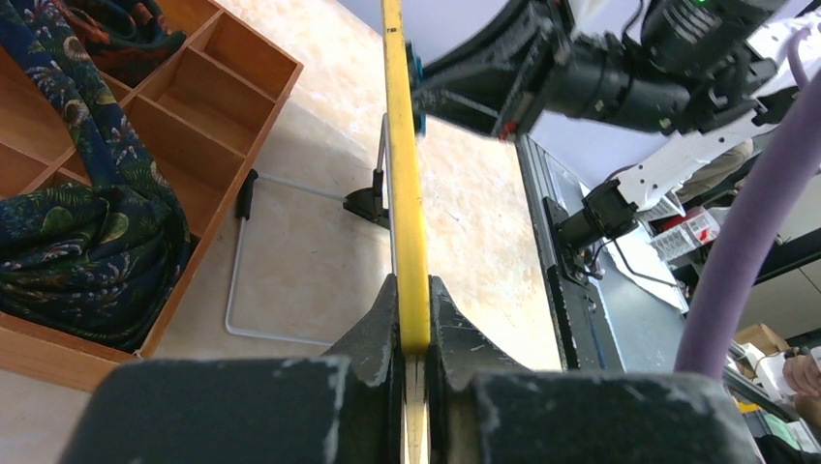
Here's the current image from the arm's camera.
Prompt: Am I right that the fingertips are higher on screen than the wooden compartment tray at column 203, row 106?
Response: No

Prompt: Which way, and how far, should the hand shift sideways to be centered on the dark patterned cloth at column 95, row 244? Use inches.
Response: Left 6.0 inches

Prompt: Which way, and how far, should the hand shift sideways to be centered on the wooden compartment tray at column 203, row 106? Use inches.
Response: Left 7.5 inches

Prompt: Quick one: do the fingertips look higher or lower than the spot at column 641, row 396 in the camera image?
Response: Higher

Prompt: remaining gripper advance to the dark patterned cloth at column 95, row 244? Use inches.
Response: Roughly 1.6 inches

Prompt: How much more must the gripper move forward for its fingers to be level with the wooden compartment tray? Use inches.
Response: Roughly 9.5 inches

